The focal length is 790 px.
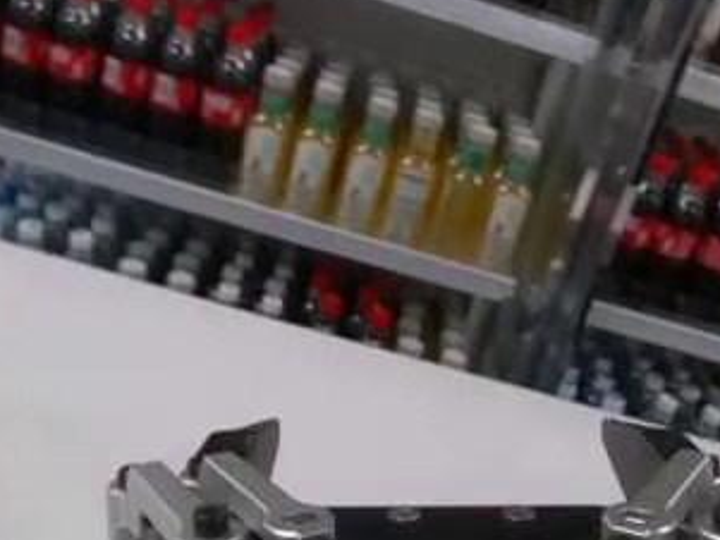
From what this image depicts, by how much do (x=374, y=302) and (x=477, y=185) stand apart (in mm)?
252

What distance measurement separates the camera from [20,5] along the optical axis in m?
1.043

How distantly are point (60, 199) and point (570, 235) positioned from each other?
80.7cm

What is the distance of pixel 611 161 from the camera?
959 millimetres

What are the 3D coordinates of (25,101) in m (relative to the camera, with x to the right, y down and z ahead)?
(-0.467, -0.236, 1.114)

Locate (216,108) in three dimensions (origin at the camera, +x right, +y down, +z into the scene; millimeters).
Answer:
(-195, -222, 1082)

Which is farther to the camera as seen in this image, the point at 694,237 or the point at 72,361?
the point at 694,237

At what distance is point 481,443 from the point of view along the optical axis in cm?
59.9

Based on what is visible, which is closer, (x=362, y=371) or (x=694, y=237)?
(x=362, y=371)

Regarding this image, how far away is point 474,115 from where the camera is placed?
112.5 centimetres

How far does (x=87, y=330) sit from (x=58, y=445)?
127mm

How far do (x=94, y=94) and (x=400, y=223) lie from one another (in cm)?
46.3

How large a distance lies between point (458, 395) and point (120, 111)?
69.7 centimetres

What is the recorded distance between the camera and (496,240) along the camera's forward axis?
1.120 meters

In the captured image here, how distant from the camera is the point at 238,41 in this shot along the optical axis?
107.8 cm

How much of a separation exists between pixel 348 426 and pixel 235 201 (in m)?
0.583

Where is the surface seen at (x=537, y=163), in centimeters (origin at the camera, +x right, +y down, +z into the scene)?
(25.9, -15.5, 113.0)

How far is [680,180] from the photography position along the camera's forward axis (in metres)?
1.101

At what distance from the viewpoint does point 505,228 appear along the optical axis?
43.98 inches

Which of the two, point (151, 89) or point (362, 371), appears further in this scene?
point (151, 89)

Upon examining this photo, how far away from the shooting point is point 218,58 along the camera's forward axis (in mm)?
1087
